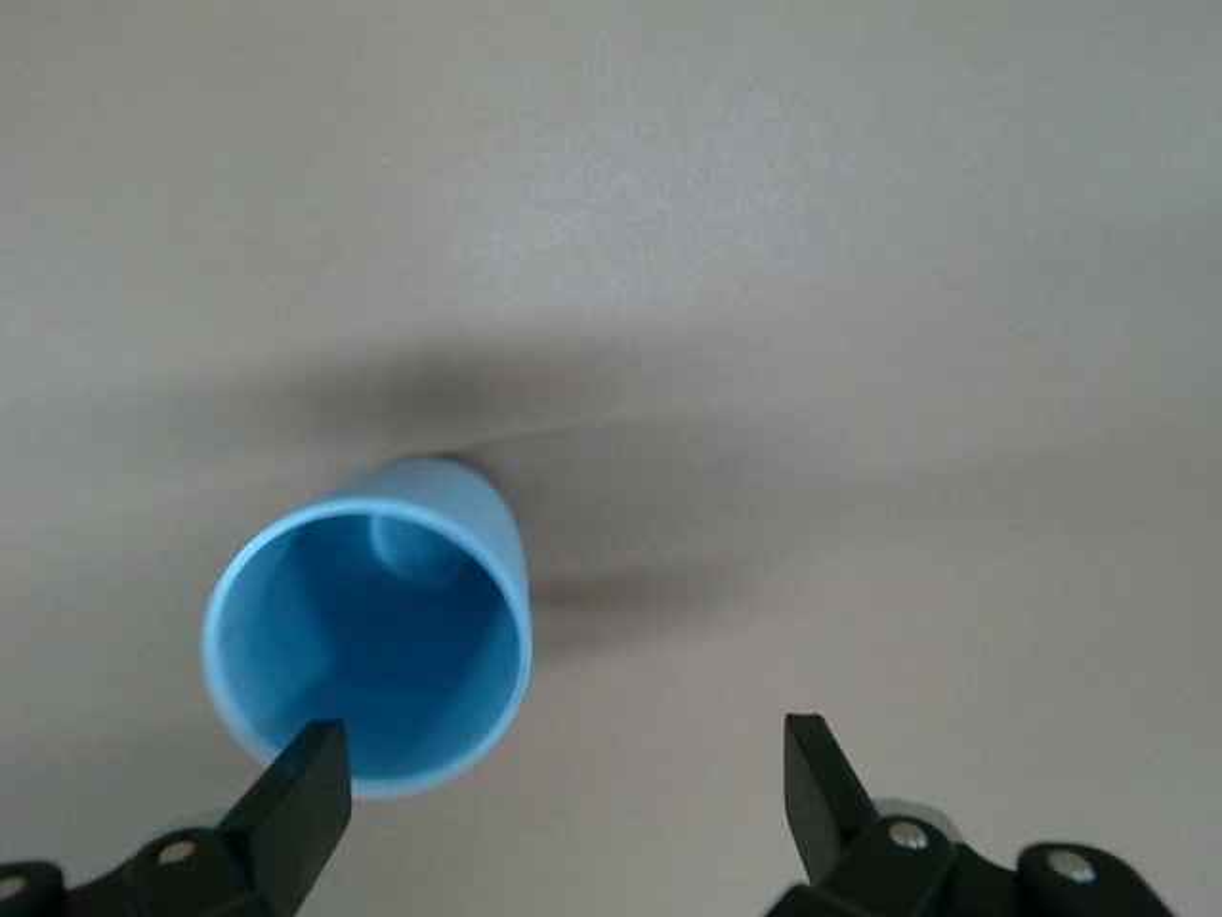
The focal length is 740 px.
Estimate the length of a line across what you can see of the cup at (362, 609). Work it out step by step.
True span ≈ 7.9 cm
Endpoints: (310, 504), (446, 777)
Span in pixels = √((446 − 310)² + (777 − 504)²) = 305 px
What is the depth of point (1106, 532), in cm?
30.8
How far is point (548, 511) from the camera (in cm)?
29.0
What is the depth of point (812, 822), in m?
0.13
